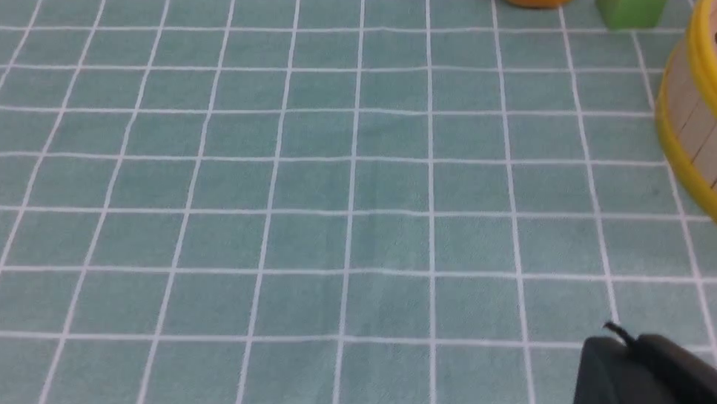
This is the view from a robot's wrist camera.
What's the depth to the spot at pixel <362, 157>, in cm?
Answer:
41.4 centimetres
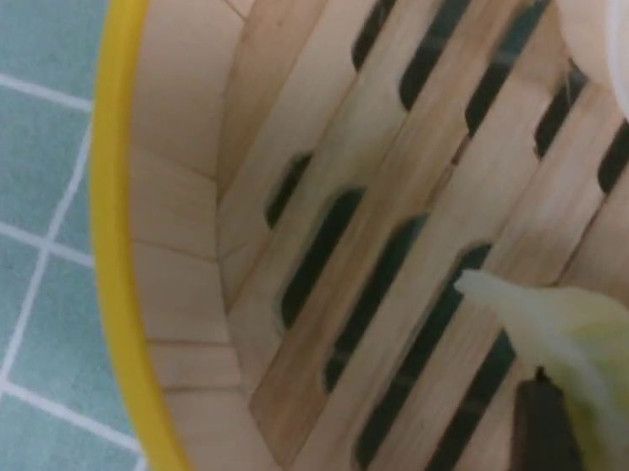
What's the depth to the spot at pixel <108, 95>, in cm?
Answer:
13.8 centimetres
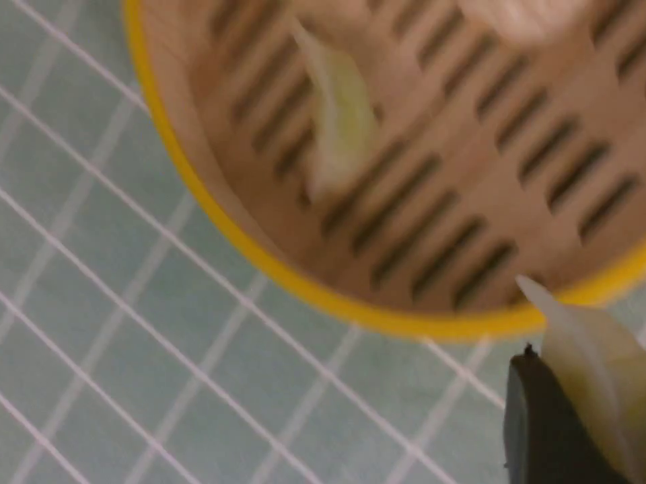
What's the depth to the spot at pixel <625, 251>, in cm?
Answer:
20.7 centimetres
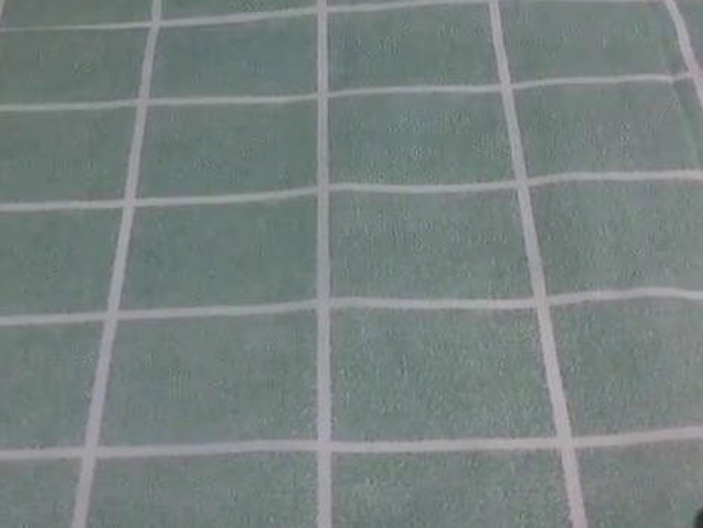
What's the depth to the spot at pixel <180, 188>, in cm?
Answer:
33.6 centimetres
